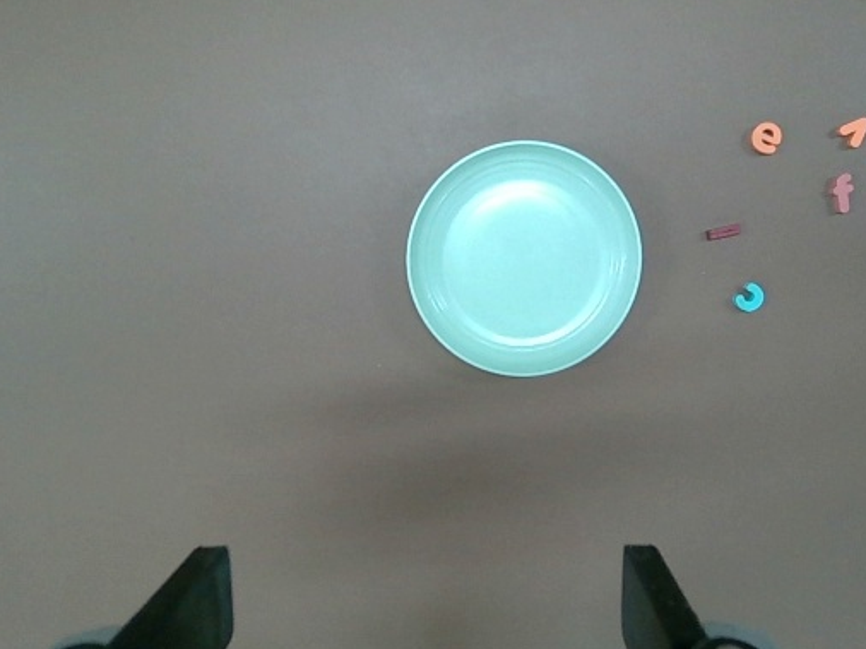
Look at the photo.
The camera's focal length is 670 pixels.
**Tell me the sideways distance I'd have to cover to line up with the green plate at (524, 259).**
5.6 cm right

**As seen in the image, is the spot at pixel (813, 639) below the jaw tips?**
yes

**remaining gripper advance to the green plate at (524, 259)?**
42.0 cm

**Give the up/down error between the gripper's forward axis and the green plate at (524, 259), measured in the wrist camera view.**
6.9 cm up

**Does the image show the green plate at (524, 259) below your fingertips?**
no

